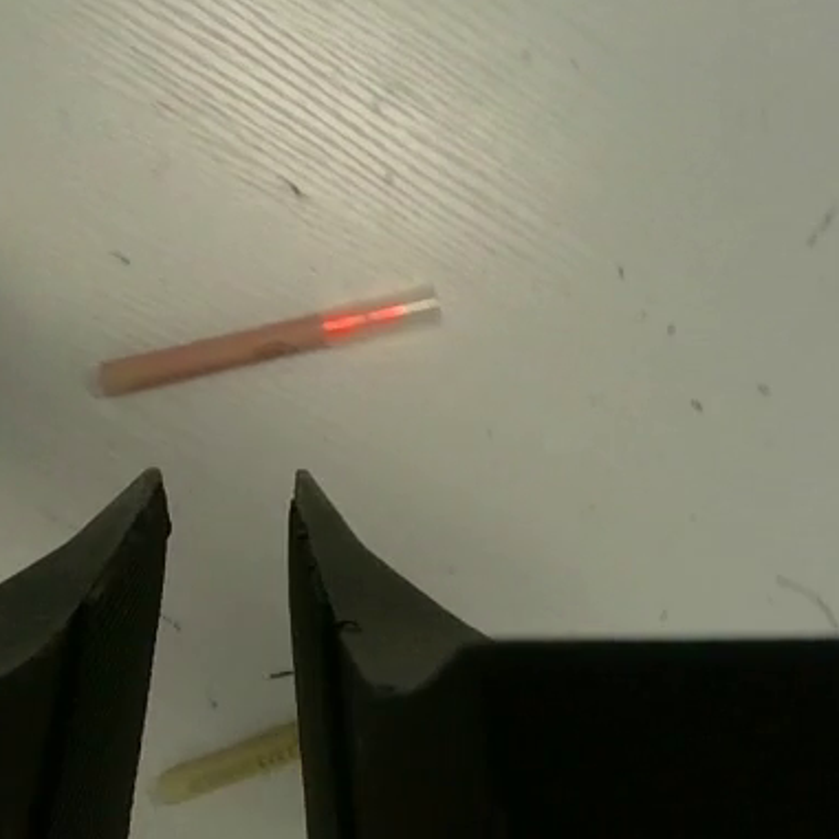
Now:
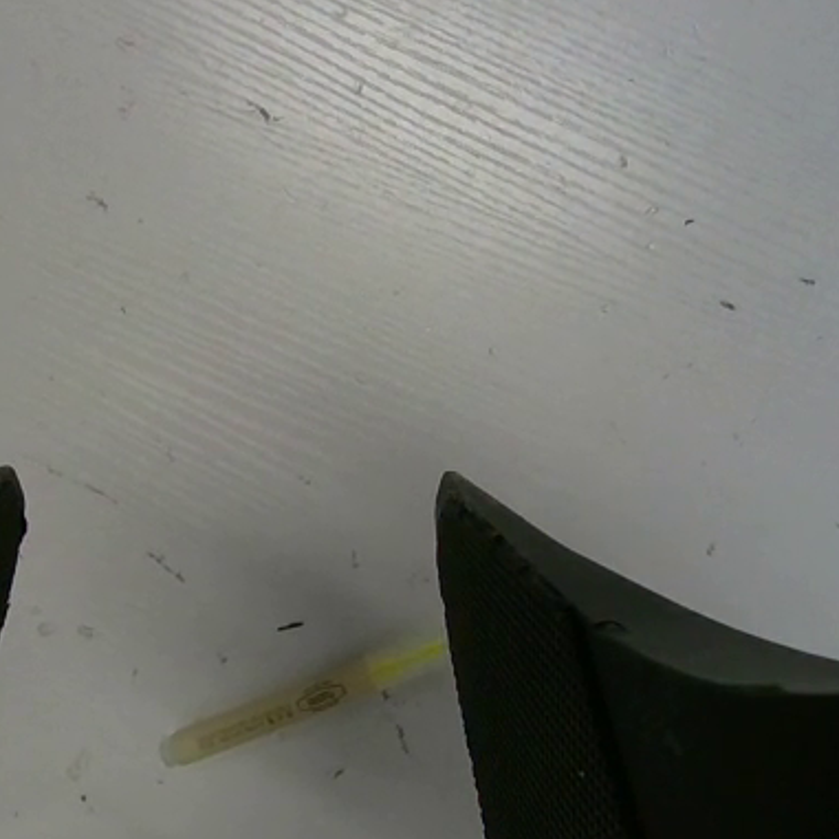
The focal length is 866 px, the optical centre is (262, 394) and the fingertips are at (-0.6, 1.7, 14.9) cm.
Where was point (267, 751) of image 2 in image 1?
[251, 792]
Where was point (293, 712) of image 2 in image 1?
[285, 756]
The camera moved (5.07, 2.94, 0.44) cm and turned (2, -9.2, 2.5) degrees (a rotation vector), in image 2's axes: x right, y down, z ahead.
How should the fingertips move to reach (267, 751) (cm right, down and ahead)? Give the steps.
Same point in image 1: (251, 792)
Lens distortion: small
Corrected for the turn = (251, 792) rotated by (-2, 9.2, -2.5) degrees = (411, 832)
Disparity in x = 411 − 267 = 144 px
Pixels from centre = 411 − 262 = 149 px
Depth = (focal length × move right − pixels from centre × move ahead) ÷ disparity = (866 × 5.07 − 149 × 0.44) ÷ 144 = (4390.62 − 65.56) ÷ 144 = 4325.06 ÷ 144 = 30.0 cm
Right of the camera = (x − centre x) × depth ÷ focal length = (267 − 262) × 30.0 ÷ 866 = 0.2 cm
Down from the camera = (y − centre y) × depth ÷ focal length = (751 − 394) × 30.0 ÷ 866 = 12.4 cm
Offset = (right, down, depth) − fingertips = (0.2, 12.4, 30.0) − (-0.6, 1.7, 14.9) = (0.8, 10.7, 15.1) cm
Would the fingertips close on that exact spot? no
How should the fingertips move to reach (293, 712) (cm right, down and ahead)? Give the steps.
Same point in image 1: (285, 756)
Lens distortion: small
Corrected for the turn = (285, 756) rotated by (-2, 9.2, -2.5) degrees = (445, 795)
Disparity in x = 445 − 293 = 152 px
Pixels from centre = 445 − 262 = 183 px
Depth = (focal length × move right − pixels from centre × move ahead) ÷ disparity = (866 × 5.07 − 183 × 0.44) ÷ 152 = (4390.62 − 80.52) ÷ 152 = 4310.1 ÷ 152 = 28.4 cm
Right of the camera = (x − centre x) × depth ÷ focal length = (293 − 262) × 28.4 ÷ 866 = 1.0 cm
Down from the camera = (y − centre y) × depth ÷ focal length = (712 − 394) × 28.4 ÷ 866 = 10.4 cm
Offset = (right, down, depth) − fingertips = (1.0, 10.4, 28.4) − (-0.6, 1.7, 14.9) = (1.6, 8.7, 13.5) cm
Would the fingertips close on that exact spot? no
